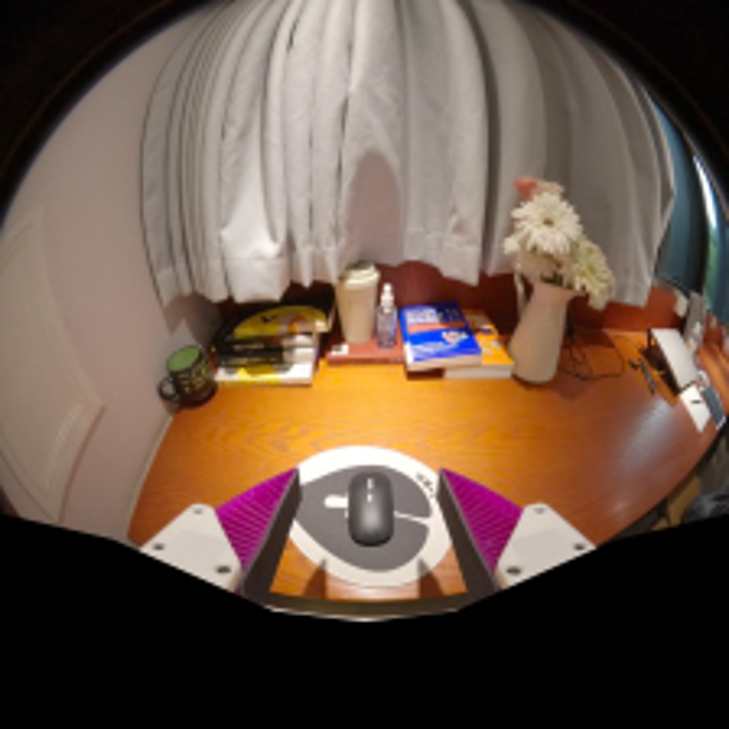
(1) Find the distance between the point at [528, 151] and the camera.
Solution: 34.3 centimetres.
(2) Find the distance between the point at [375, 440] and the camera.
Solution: 44.5 centimetres.
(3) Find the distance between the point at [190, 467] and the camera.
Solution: 39.9 centimetres.
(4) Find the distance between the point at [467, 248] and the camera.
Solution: 43.7 centimetres.
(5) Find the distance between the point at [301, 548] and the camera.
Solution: 30.6 centimetres.
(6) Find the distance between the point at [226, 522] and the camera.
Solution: 9.1 centimetres.
